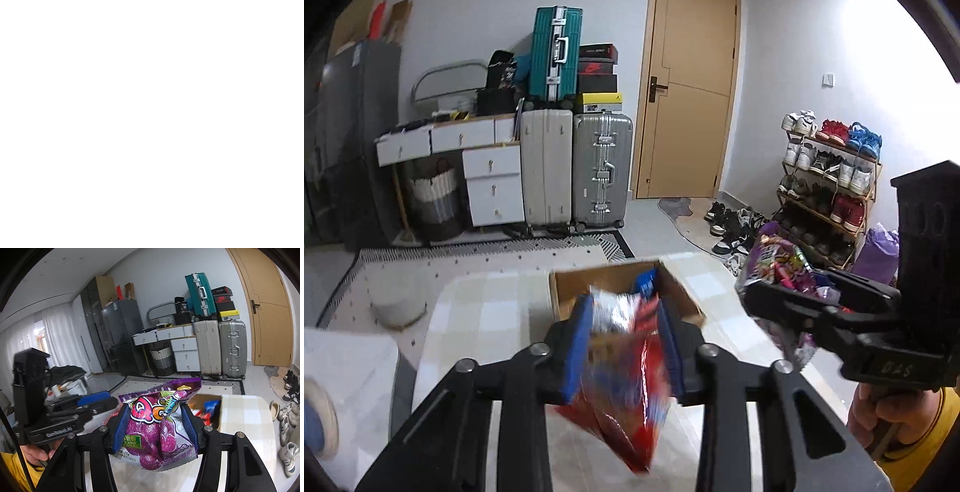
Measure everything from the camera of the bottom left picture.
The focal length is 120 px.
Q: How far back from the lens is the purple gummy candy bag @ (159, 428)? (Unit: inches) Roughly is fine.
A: 4 in
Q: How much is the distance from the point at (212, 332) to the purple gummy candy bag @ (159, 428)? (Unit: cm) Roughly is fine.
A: 136 cm
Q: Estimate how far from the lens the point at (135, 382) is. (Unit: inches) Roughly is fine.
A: 73 in
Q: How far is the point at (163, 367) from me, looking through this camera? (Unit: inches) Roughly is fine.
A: 69 in
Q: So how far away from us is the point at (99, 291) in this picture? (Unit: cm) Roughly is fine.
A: 155 cm
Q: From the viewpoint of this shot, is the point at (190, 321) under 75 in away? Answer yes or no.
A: yes
